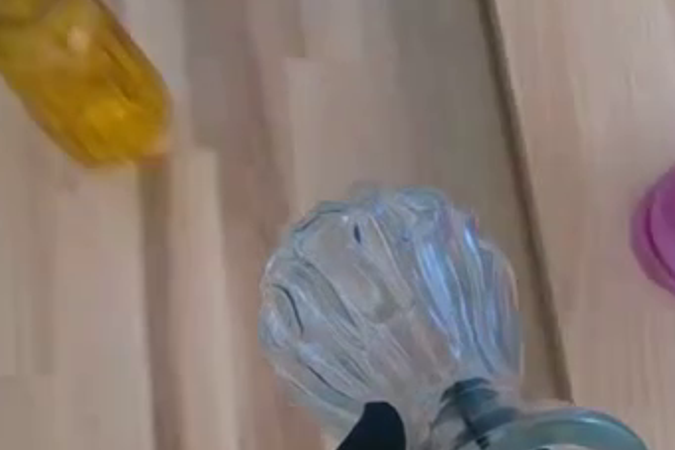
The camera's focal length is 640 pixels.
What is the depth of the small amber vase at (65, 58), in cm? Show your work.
Physical span: about 5.6 cm
Edge pixels: (19, 96), (115, 20)
Span in pixels = sqrt((115 - 19)^2 + (96 - 20)^2) = 122 px
Depth = focal length * physical span / span in pixels = 640 * 5.6 / 122 = 29.4 cm
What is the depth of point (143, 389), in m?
0.335
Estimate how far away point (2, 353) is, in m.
0.336
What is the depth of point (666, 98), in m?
0.319
